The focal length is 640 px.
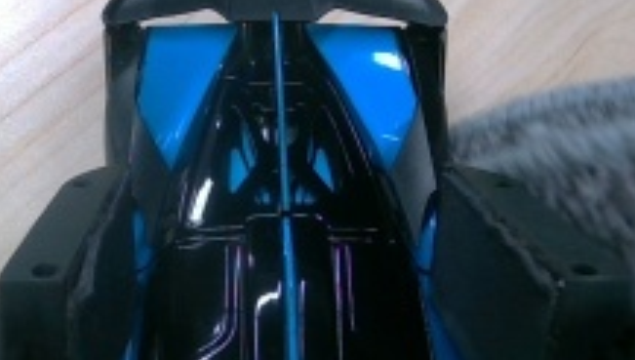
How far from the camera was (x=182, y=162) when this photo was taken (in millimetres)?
97

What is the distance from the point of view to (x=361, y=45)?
11.4cm

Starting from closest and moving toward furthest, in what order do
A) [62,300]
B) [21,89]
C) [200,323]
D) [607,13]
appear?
[62,300] → [200,323] → [21,89] → [607,13]

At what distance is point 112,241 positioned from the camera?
0.260 feet

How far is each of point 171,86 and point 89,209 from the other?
3.1cm

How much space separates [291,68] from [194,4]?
2.2 centimetres

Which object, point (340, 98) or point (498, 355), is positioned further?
point (340, 98)

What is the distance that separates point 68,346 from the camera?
0.07m

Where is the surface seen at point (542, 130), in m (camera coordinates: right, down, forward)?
(0.052, -0.012, 0.157)

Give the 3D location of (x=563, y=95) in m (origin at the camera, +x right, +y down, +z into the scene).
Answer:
(0.061, -0.021, 0.170)

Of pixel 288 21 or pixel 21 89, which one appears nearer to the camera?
pixel 288 21

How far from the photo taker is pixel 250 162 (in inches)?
3.85

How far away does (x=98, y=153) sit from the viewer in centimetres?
14.2

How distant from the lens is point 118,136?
10.0 centimetres

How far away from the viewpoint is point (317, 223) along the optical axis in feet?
0.30

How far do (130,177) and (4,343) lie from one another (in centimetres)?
3.6

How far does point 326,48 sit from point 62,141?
69 millimetres

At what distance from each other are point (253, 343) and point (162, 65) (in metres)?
0.05

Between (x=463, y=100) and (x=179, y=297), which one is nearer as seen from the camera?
(x=179, y=297)

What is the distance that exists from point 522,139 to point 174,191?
9.1 centimetres

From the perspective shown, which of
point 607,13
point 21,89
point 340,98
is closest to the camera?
point 340,98

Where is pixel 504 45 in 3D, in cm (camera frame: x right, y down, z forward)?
(4.9, -3.6, 17.7)

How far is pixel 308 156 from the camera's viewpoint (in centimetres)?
10.0
